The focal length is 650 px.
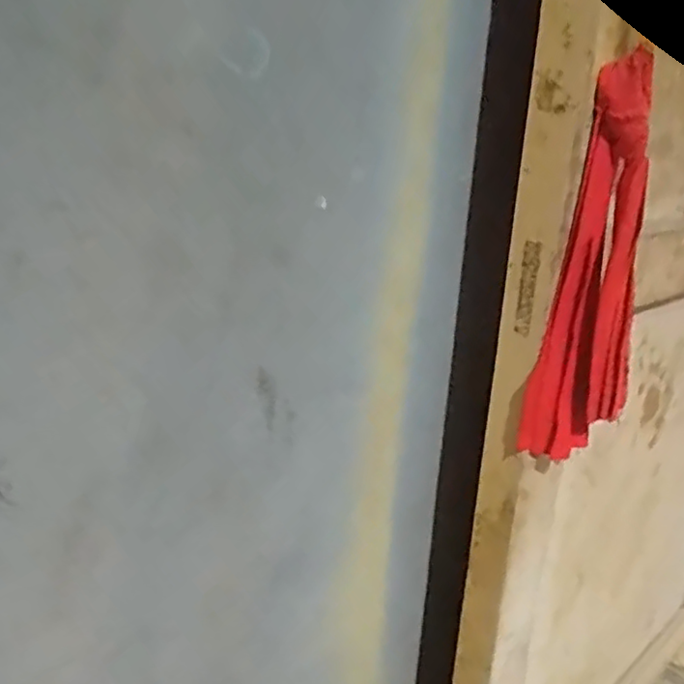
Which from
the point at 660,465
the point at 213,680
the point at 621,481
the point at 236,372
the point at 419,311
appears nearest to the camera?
the point at 236,372

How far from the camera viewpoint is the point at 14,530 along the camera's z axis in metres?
0.345

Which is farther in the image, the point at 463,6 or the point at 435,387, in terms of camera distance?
the point at 435,387

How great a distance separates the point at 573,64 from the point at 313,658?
53.1 cm

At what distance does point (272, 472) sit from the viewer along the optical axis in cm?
49.1

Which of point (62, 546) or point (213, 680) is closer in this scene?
point (62, 546)

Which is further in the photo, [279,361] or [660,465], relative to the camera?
[660,465]

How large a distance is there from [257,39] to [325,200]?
11.1 cm

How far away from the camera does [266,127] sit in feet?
1.321

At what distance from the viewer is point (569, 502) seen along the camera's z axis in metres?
0.689

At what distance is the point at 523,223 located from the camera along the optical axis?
530mm

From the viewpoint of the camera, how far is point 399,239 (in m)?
0.541

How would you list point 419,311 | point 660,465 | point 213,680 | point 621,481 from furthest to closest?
point 660,465 > point 621,481 > point 419,311 > point 213,680

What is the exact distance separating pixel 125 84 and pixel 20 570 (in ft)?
0.863

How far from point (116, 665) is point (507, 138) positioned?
0.513 m

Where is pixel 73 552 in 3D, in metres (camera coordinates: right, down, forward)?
(-0.154, 0.121, 0.374)

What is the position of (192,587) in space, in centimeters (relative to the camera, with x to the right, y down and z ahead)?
(-10.4, 17.2, 45.3)

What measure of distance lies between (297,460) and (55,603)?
19.6cm

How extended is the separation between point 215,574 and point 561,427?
30.9 centimetres

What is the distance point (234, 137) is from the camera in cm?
38.4

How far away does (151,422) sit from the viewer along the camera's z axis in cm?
39.2

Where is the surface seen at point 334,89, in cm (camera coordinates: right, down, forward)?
(-0.5, -17.1, 44.1)

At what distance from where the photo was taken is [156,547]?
42.3cm
